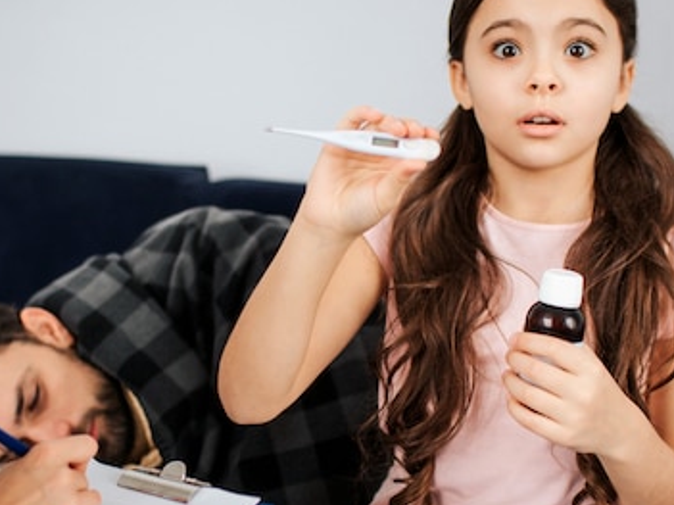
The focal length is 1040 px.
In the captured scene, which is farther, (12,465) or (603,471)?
(603,471)

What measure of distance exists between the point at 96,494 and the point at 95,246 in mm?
1035

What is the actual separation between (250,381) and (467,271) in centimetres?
25

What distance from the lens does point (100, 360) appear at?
1.44 meters

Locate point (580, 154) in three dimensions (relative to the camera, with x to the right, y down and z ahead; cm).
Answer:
(24, -10, 106)

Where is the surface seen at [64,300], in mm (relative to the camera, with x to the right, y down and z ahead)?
(-389, 68, 1470)

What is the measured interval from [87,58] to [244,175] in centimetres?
39

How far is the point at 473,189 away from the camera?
1122mm

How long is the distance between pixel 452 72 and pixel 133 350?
2.10 feet

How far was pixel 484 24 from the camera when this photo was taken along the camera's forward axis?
3.32ft

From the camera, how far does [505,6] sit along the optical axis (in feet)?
3.28

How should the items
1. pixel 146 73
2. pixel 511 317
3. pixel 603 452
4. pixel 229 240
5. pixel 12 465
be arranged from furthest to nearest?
pixel 146 73 > pixel 229 240 > pixel 511 317 > pixel 603 452 > pixel 12 465

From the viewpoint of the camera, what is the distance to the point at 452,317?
3.46 feet

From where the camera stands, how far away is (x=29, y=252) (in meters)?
1.82

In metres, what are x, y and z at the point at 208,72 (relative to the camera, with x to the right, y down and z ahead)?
(-0.22, -0.31, 1.82)

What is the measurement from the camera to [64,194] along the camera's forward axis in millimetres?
1801

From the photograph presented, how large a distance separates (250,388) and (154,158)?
0.97 m

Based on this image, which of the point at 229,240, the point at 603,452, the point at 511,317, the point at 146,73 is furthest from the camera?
the point at 146,73

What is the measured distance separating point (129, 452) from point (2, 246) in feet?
1.87

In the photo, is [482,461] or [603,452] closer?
[603,452]

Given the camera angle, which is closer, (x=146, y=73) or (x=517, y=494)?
(x=517, y=494)

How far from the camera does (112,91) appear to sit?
192cm

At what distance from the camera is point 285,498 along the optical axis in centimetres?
135
